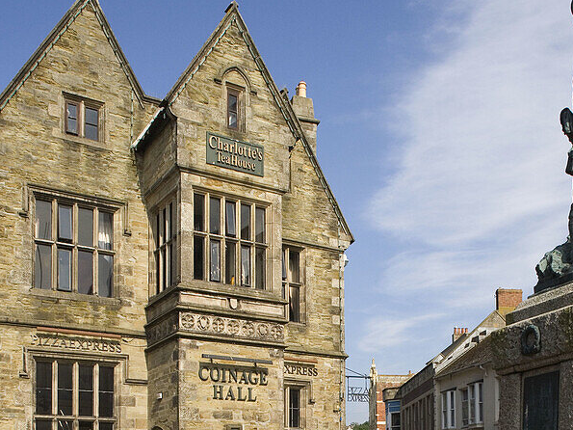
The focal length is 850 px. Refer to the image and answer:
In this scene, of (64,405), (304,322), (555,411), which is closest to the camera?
(555,411)

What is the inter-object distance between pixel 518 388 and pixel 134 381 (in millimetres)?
14175

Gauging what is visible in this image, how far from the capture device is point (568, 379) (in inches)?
318

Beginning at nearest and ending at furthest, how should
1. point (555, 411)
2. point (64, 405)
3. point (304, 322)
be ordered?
point (555, 411) → point (64, 405) → point (304, 322)

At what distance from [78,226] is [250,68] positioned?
6337 millimetres

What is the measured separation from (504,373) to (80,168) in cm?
1528

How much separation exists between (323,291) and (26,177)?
8.93m

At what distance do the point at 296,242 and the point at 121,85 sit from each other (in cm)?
646

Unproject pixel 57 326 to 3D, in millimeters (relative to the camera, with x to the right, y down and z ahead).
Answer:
(-5425, 2658, 20719)

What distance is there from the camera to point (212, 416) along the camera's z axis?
19905 millimetres

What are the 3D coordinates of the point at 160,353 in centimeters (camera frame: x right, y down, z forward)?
(-306, 337, 2099)

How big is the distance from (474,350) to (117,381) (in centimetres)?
2126

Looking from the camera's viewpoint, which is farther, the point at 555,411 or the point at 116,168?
the point at 116,168

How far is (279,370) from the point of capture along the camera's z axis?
21284 millimetres

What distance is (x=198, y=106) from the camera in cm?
2211

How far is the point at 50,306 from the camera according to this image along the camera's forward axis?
68.4 feet

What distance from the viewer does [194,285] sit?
20409 mm

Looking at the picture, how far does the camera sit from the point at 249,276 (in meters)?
21.8

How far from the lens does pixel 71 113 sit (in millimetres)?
22690

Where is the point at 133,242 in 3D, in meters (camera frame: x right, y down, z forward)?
(-3.93, 0.72, 22.47)

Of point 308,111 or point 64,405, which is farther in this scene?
point 308,111

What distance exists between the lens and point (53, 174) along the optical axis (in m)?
21.7
